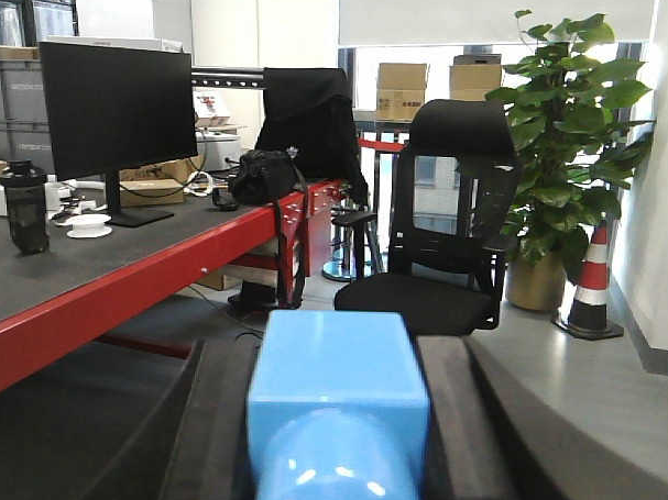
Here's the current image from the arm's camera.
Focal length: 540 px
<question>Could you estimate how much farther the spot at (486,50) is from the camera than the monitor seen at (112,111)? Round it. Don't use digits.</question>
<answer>One hundred fifty centimetres</answer>
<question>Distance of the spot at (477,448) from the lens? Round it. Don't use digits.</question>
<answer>Eight centimetres</answer>
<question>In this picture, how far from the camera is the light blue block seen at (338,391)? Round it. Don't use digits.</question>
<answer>Nine centimetres</answer>
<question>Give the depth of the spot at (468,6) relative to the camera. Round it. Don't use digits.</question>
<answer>Two hundred ninety centimetres</answer>
